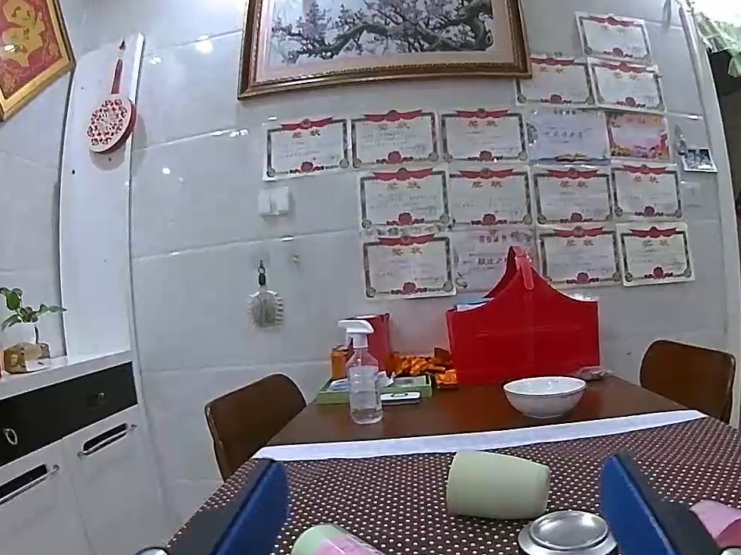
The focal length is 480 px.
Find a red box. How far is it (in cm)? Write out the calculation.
Position in the image: (530, 330)
Edge pixels: (447, 322), (595, 303)
Span in pixels = sqrt((595 - 447)^2 + (322 - 303)^2) = 149 px
Actual span ≈ 40.9 cm
Distance = focal length * actual span / span in pixels = 480 * 40.9 / 149 = 131.8 cm
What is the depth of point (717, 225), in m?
1.468
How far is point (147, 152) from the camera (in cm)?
136.0
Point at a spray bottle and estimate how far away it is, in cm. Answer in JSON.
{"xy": [361, 368], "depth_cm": 97.9}
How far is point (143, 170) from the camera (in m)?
1.365
